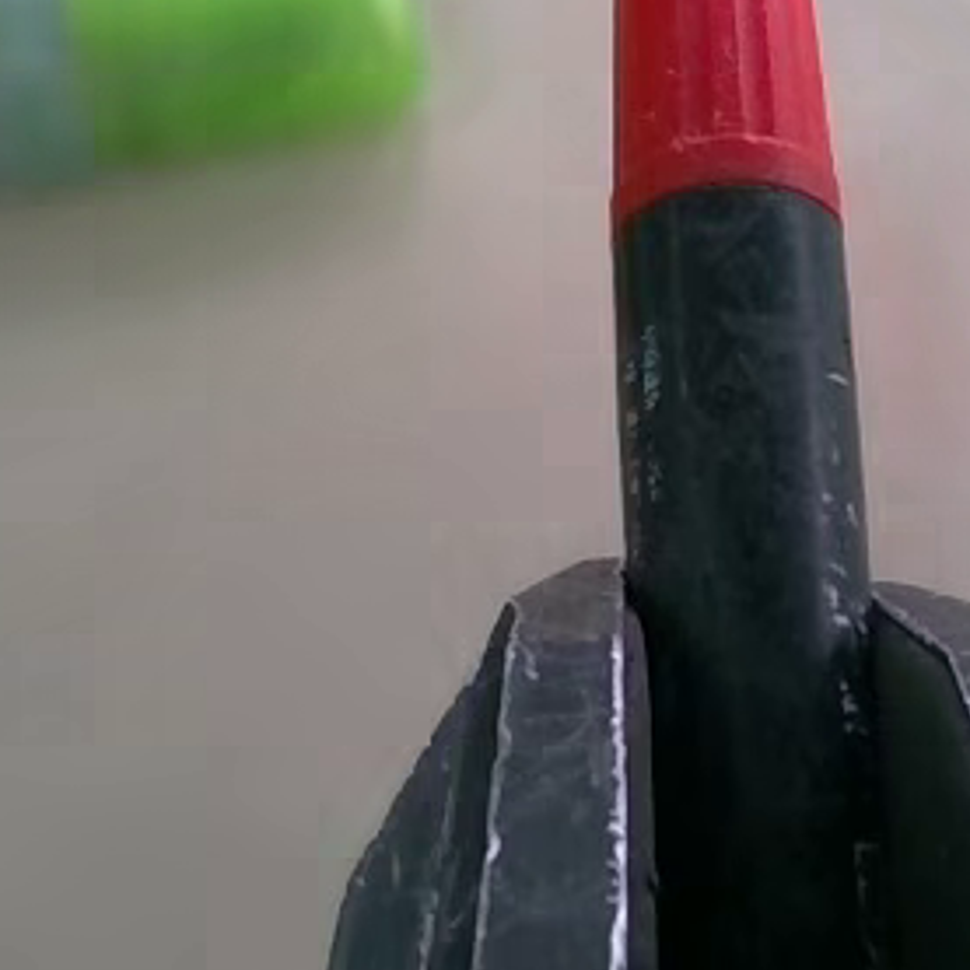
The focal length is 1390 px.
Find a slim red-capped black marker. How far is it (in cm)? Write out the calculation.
Pixel: (737, 379)
Opposite edges: (632, 591), (866, 575)
Apparent span = √((866 − 632)² + (591 − 575)²) = 235 px
Real span ≈ 1.5 cm
Depth = focal length × real span / apparent span = 1390 × 1.5 / 235 = 8.9 cm
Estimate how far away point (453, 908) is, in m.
0.061
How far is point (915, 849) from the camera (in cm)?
7.6
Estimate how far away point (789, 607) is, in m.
0.085
